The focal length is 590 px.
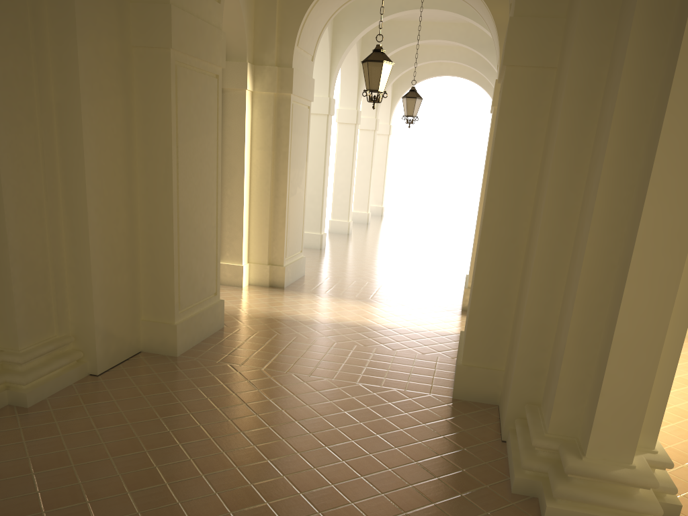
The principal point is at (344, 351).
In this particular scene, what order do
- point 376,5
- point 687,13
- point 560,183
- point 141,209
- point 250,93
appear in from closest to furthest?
1. point 687,13
2. point 560,183
3. point 141,209
4. point 250,93
5. point 376,5

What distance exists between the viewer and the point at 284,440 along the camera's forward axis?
5.61 meters

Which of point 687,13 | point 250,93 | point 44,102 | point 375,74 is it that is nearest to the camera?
point 687,13

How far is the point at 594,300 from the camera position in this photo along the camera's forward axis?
4.63 m

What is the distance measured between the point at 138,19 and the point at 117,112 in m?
1.03

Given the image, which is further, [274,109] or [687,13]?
[274,109]

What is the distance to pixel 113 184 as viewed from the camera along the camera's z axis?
6.53 metres

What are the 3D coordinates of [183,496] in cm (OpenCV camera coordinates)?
(-125, 113, 459)

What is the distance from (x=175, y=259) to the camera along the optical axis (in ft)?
23.7

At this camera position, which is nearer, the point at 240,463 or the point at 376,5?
the point at 240,463

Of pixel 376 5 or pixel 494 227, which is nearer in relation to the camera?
pixel 494 227

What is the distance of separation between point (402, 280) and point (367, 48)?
9.41 metres

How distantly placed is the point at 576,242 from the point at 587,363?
1.03 metres

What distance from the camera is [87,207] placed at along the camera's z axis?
6148mm

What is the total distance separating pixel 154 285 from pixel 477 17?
37.6 feet

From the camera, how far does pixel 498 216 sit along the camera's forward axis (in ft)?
20.5

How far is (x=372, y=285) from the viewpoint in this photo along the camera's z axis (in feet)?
41.4

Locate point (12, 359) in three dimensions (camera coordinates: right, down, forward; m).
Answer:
(-3.29, 0.07, 5.83)

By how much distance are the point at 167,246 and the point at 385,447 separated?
369 centimetres

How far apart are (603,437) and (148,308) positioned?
549 centimetres

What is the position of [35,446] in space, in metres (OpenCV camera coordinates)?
(-2.70, 0.83, 5.15)

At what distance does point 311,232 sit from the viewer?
1664cm

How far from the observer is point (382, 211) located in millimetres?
27382
